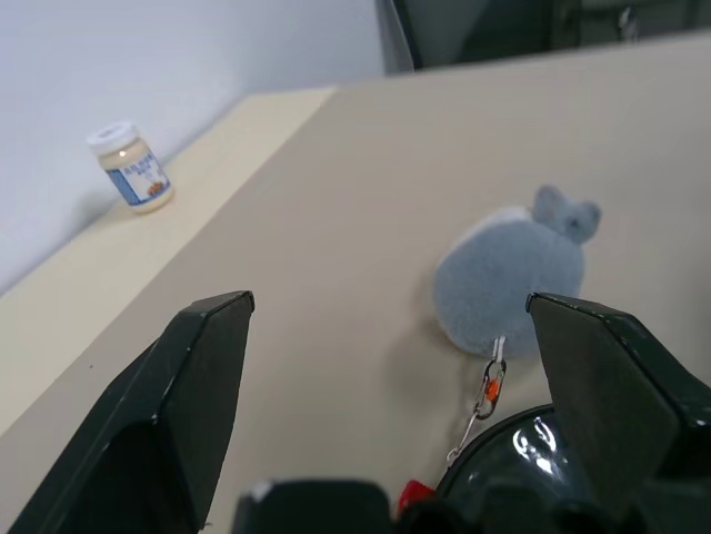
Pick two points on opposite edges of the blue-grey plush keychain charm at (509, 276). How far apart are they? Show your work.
Real size ≈ 9.2 cm
Edges: (462, 348), (564, 196)
Size in the image = √((564 − 462)² + (348 − 196)²) = 183 px
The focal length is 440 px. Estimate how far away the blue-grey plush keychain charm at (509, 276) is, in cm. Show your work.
Distance = focal length × real size / size in the image = 440 × 9.2 / 183 = 22.1 cm
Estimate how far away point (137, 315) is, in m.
0.376
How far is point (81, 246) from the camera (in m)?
0.520
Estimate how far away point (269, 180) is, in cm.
50.3
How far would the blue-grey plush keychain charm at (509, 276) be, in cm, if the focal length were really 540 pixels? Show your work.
Distance = focal length × real size / size in the image = 540 × 9.2 / 183 = 27.1 cm
